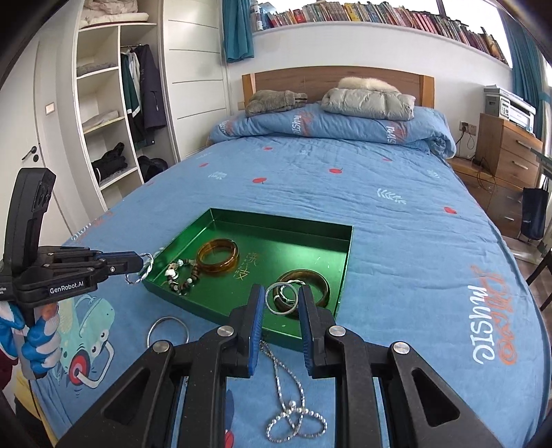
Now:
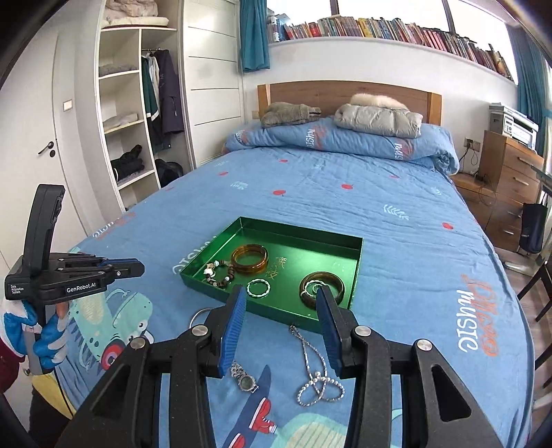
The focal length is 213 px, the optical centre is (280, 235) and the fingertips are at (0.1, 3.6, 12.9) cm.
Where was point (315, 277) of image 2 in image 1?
[293, 276]
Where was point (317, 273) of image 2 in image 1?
[296, 271]
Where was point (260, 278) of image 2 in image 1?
[227, 279]
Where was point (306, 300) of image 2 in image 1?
[281, 306]
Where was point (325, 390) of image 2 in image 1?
[302, 425]
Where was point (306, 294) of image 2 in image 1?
[281, 299]
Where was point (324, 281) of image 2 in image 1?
[304, 280]
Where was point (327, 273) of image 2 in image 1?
[308, 271]
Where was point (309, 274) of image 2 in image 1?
[286, 273]
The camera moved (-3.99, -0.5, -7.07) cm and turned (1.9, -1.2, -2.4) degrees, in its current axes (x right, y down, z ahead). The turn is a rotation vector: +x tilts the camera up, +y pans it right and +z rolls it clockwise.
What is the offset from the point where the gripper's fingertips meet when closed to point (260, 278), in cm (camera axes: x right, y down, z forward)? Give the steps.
In image 1: (227, 279)
Lens distortion: small
With the camera's turn undone = (227, 279) rotated by (-1.9, 1.2, 2.4) degrees = (229, 284)
Shift in x = 229 - 260 = -31 px
Pixels from centre = 229 - 280 = -51 px
Depth = (focal length * move right - pixels from centre * move ahead) / shift = (213 * (-3.99) - (-51) * (-7.07)) / (-31) = (-849.87 - 360.57) / (-31) = -1210.44 / (-31) = 39.0 cm
Right of the camera ≈ -3.8 cm
Down from the camera ≈ 8.1 cm
From the fingertips = (right, down, depth) - fingertips = (-3.8, 8.1, 39.0) - (0.1, 3.6, 12.9) = (-3.9, 4.5, 26.1) cm
Between the fingers? no
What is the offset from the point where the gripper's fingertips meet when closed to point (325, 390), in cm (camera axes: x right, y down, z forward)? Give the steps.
In image 1: (302, 425)
Lens distortion: too large to triangulate
Depth by eye ≈ 21.1 cm
Right of the camera ≈ 5.7 cm
Down from the camera ≈ 19.6 cm
From the fingertips = (right, down, depth) - fingertips = (5.7, 19.6, 21.1) - (0.1, 3.6, 12.9) = (5.6, 16.0, 8.2) cm
Between the fingers? no
